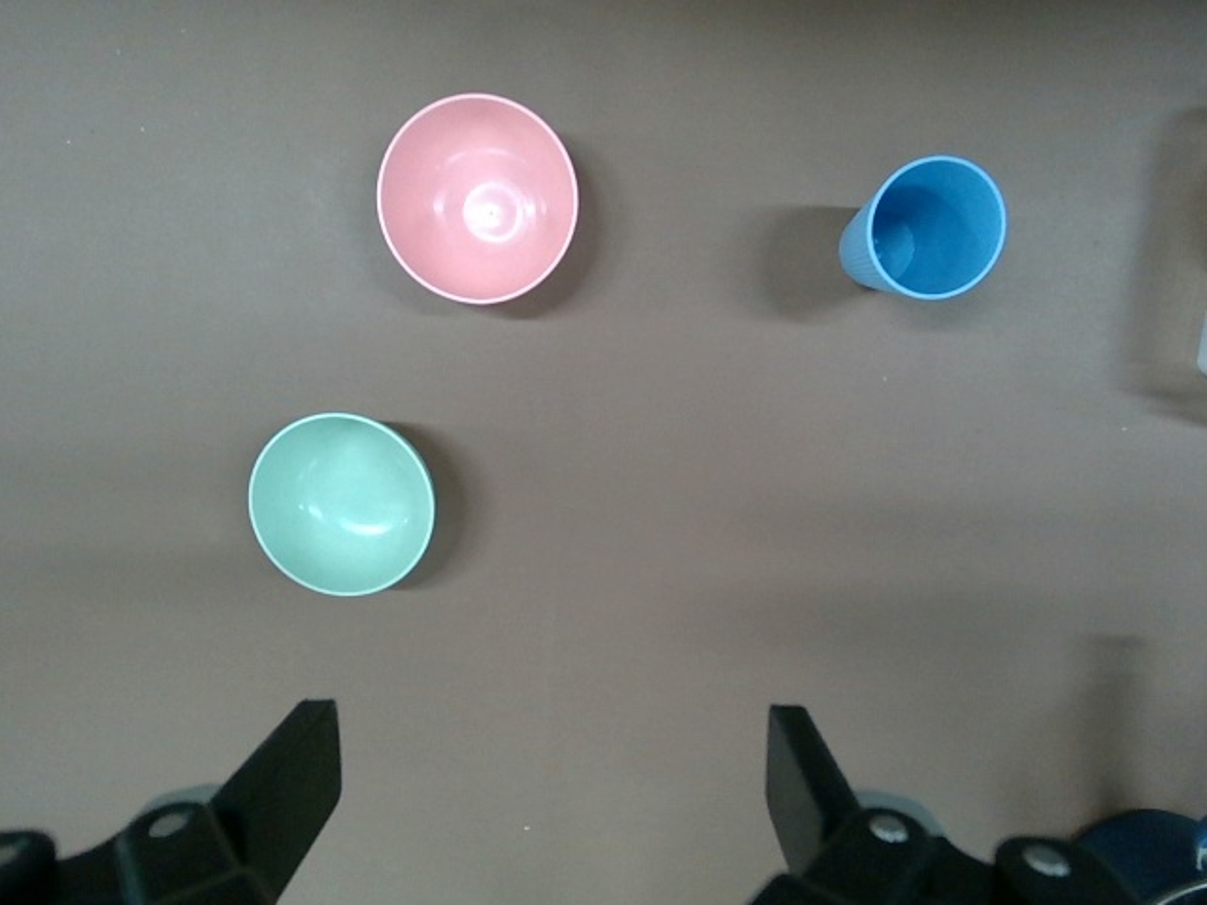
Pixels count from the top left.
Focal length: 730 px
The pale green bowl is how far from the camera? [cm] Just the number. -> 57.3
Please check if the pale green bowl's width goes beyond 30 cm. (yes/no) -> No
